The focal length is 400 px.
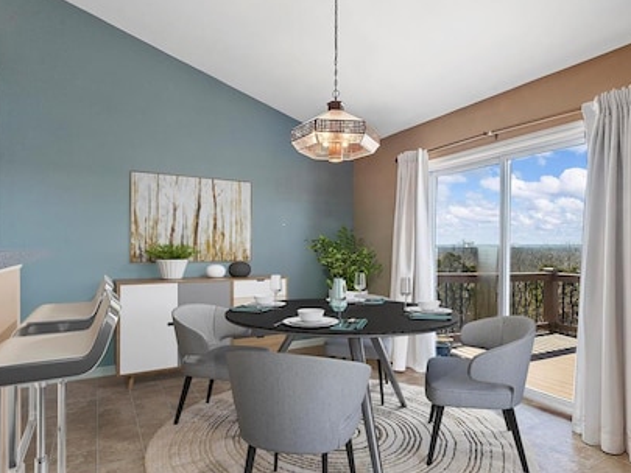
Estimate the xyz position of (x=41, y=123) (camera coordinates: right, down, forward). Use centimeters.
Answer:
(-236, -97, 368)

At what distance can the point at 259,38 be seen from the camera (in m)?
3.44

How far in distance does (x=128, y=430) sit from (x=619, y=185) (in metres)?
3.50

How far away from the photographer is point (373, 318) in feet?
7.32

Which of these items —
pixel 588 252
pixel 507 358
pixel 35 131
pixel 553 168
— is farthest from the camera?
pixel 35 131

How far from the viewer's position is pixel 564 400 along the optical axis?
2810 mm

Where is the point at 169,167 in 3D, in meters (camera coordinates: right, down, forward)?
(-1.46, -0.69, 4.18)

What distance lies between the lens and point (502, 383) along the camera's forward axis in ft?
6.56

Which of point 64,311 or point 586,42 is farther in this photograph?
point 586,42

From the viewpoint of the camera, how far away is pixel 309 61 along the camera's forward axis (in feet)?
11.7

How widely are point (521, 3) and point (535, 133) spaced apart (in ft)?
3.21

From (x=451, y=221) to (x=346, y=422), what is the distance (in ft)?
9.07

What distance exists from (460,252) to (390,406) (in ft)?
5.50

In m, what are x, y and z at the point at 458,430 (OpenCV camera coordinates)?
(0.96, 1.29, 2.55)

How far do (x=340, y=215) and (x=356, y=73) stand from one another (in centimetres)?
197

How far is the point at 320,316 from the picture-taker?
205cm

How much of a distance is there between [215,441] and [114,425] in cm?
79

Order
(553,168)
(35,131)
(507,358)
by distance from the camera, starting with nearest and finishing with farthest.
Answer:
(507,358), (553,168), (35,131)

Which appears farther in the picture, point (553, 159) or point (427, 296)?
point (427, 296)

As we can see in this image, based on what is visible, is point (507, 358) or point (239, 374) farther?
point (507, 358)

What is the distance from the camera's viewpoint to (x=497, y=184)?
341cm

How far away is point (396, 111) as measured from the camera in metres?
4.00

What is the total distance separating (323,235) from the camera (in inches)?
196
